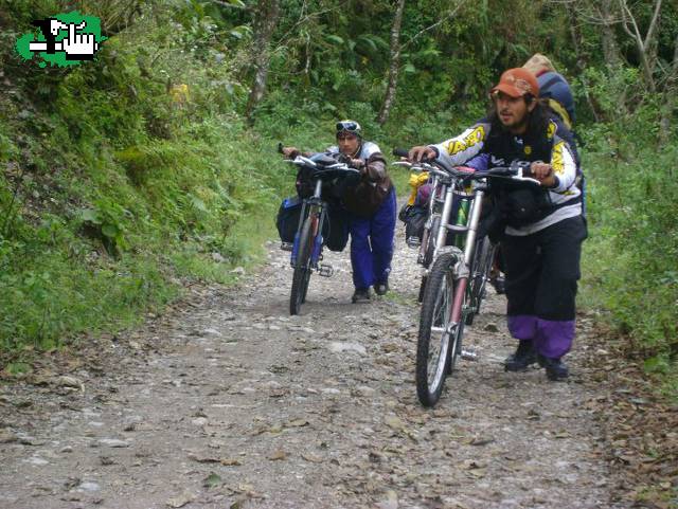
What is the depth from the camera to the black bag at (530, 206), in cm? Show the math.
Opposite edges: (505, 206), (550, 206)
True span parallel to the image plane ≈ 29.9 cm
Span in pixels = 550 − 505 = 45 px
Focal length ≈ 980 px
Distance = focal length × true span ÷ span in pixels = 980 × 29.9 ÷ 45 = 651.2 cm
